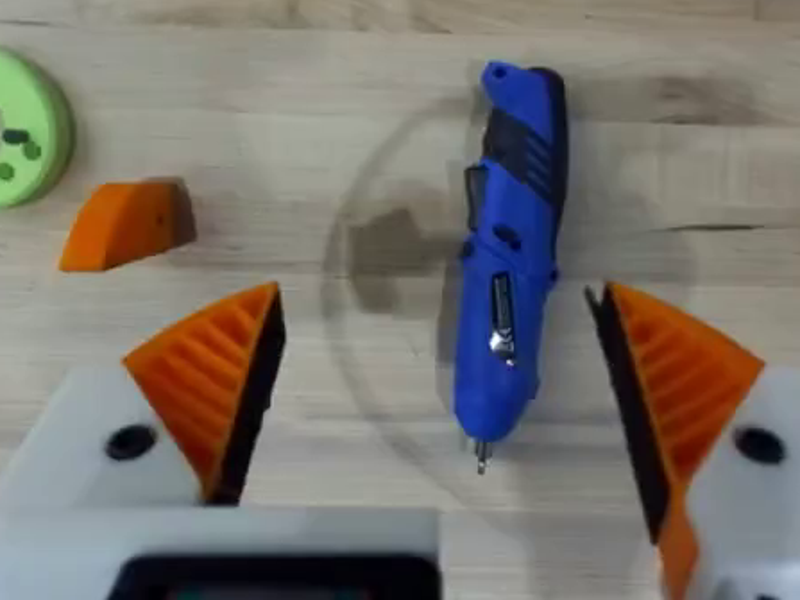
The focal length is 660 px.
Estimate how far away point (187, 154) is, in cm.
37.5
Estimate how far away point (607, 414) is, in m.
0.396
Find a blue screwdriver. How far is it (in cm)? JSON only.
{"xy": [518, 176], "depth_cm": 34.0}
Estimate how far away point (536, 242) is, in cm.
34.3
